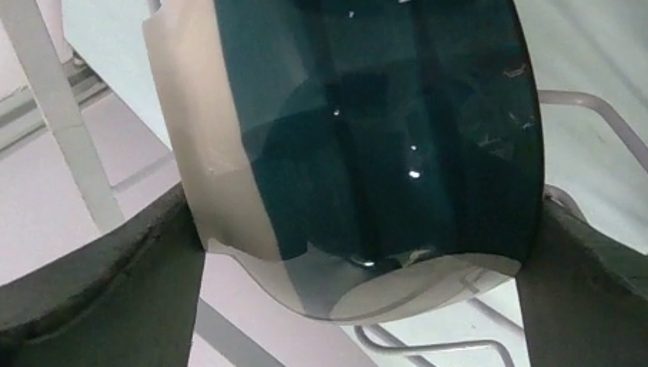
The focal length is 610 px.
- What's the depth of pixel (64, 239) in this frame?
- approx. 49.6cm
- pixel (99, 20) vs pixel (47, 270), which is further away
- pixel (99, 20)
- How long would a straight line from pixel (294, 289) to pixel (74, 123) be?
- approx. 11.0cm
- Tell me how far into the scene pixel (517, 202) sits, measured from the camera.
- approx. 10.2cm
